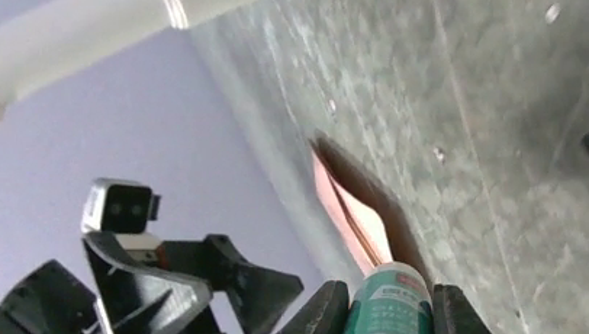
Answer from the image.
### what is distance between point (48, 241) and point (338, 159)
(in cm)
Best guess: 56 cm.

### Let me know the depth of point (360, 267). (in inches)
The camera is 19 in from point (360, 267).

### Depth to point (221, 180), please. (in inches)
I'd estimate 33 in.

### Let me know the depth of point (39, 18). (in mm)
251 mm from the camera.

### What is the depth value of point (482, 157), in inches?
Looks like 7 in.

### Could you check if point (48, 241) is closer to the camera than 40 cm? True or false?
false

